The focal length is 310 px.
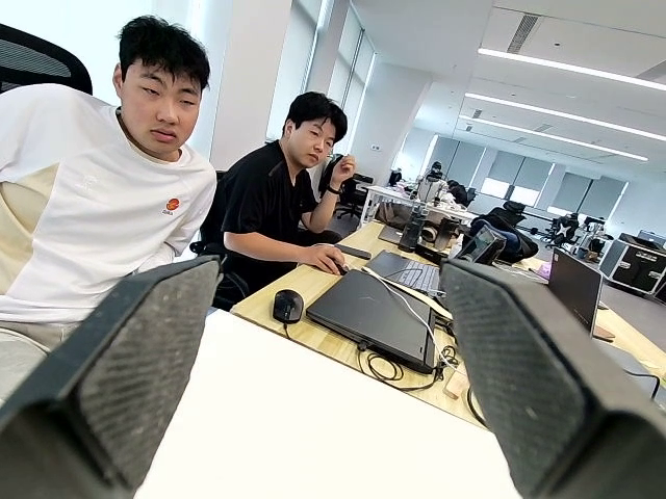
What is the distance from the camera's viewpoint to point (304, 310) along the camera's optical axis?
2.304ft

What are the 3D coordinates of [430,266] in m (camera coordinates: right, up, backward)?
(0.398, -0.036, -1.257)

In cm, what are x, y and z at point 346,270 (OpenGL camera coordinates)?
(4.7, -4.0, -97.1)

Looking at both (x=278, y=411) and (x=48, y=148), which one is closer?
(x=278, y=411)

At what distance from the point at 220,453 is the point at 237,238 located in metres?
0.73

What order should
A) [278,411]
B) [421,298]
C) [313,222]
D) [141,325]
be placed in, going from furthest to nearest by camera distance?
[313,222], [421,298], [278,411], [141,325]

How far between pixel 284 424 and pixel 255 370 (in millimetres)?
108

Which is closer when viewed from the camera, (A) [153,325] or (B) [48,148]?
(A) [153,325]

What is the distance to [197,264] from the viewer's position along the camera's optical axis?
8.6cm

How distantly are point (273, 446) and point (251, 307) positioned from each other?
33.3 centimetres

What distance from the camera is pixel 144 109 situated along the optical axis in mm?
612

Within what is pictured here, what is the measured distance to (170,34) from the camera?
0.58 m

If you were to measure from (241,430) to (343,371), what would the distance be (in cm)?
19.7

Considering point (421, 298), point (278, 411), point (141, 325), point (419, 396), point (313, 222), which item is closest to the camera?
point (141, 325)

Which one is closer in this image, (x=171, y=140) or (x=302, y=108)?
(x=171, y=140)

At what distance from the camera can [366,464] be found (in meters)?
0.38

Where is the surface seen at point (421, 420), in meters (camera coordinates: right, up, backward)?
(0.135, -0.241, -0.467)

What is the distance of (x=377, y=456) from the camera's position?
391 millimetres

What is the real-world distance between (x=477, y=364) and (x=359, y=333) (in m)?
0.57

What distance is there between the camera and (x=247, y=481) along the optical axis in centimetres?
33.0

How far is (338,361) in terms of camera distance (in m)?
0.56

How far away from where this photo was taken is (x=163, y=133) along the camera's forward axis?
647mm

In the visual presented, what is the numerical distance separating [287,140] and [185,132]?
0.43m
